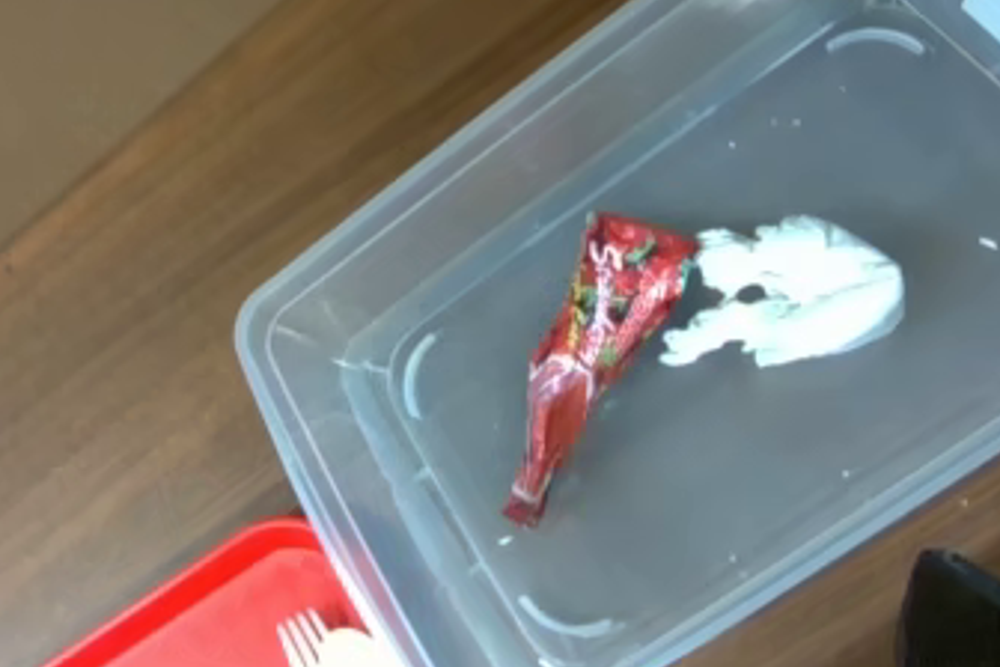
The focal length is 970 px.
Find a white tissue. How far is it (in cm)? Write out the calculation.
Pixel: (831, 281)
Edges: (712, 290), (903, 290)
Size in the image = 903 − 712 = 191 px
Physical size ≈ 7.3 cm
Distance = focal length × physical size / size in the image = 970 × 7.3 / 191 = 37.1 cm
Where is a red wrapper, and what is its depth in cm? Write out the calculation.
Pixel: (638, 257)
Edges: (524, 525), (648, 226)
Size in the image = √((648 − 524)² + (525 − 226)²) = 324 px
Physical size ≈ 13.4 cm
Distance = focal length × physical size / size in the image = 970 × 13.4 / 324 = 40.1 cm
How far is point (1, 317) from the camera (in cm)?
55.0
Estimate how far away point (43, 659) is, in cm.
47.9
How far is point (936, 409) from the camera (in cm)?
36.7
